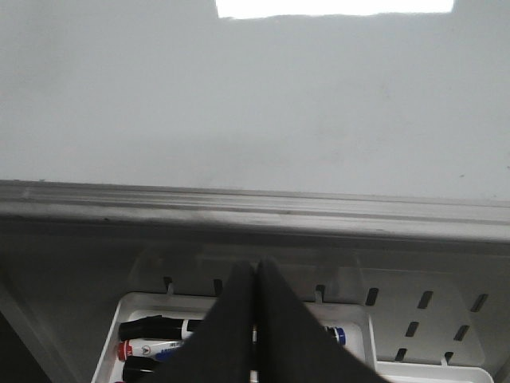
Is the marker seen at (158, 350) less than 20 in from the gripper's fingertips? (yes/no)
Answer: Yes
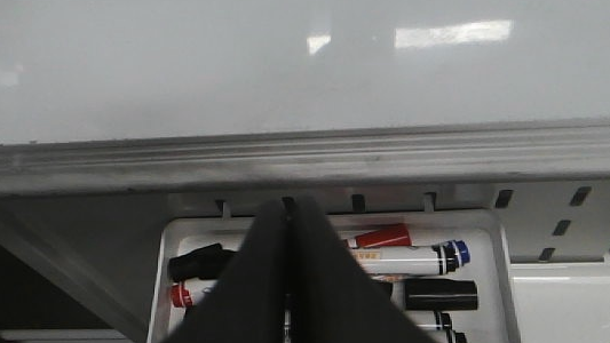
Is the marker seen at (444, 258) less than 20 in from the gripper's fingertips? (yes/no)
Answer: Yes
